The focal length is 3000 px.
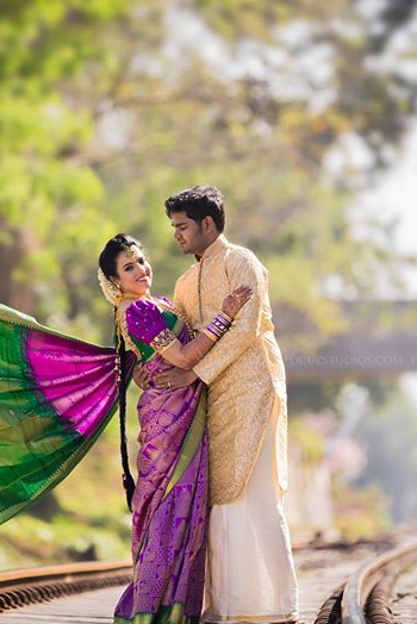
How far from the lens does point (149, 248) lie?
61717mm

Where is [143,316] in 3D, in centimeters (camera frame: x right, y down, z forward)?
(-29, 2, 1353)

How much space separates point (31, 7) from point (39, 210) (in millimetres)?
2691

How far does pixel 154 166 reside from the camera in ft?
236

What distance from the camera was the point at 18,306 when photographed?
43.4m

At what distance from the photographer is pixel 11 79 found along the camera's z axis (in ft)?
121

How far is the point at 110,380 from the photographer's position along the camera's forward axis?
1514 centimetres

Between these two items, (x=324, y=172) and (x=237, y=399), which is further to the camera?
(x=324, y=172)

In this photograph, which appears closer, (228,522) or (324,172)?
(228,522)

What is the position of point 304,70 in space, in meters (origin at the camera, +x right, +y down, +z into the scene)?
(1.88, -4.72, 58.64)

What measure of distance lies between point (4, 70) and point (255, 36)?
2379 cm

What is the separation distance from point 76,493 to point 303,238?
19768 millimetres

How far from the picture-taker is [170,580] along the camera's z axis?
1328cm

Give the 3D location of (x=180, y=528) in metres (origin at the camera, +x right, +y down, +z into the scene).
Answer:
(-0.12, 0.96, 13.37)

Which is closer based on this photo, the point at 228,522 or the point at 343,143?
the point at 228,522

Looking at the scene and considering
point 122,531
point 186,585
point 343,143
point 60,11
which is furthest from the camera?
point 343,143

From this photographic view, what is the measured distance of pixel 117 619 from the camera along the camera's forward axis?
531 inches

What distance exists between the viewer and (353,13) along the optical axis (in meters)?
57.5

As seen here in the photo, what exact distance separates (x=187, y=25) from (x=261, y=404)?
172 ft

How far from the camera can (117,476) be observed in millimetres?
67325

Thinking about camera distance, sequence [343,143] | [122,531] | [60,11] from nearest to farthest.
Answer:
[60,11], [122,531], [343,143]

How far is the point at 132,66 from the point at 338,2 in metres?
5.37

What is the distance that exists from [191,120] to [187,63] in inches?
313
